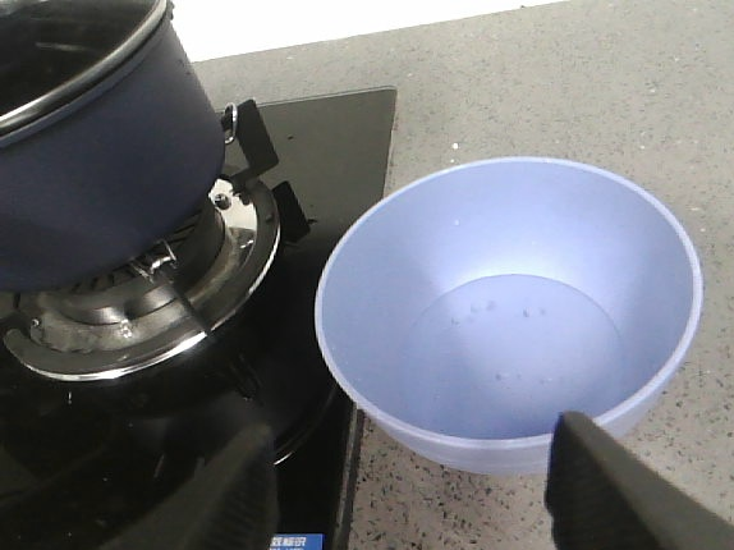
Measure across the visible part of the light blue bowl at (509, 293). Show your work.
True size ≈ 14.4 cm
Edges: (344, 388), (684, 232)
Apparent size = √((684 − 344)² + (388 − 232)²) = 374 px
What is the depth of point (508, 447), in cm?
19.8
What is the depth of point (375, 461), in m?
0.286
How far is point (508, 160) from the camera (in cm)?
30.0
